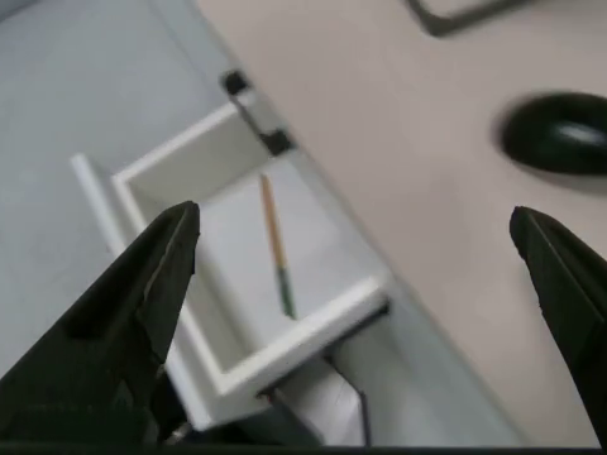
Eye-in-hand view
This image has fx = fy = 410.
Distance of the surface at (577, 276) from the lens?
3.4 in
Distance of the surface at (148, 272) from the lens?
3.6 in
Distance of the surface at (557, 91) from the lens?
6.4 in
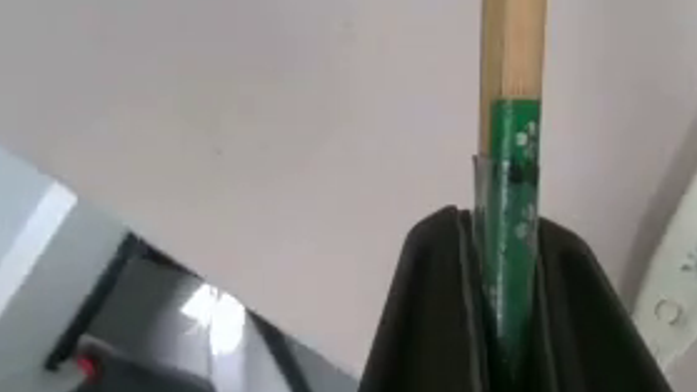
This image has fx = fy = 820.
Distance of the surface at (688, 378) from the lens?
8.0 in
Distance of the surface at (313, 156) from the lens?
8.6 in
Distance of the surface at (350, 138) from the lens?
8.5 in
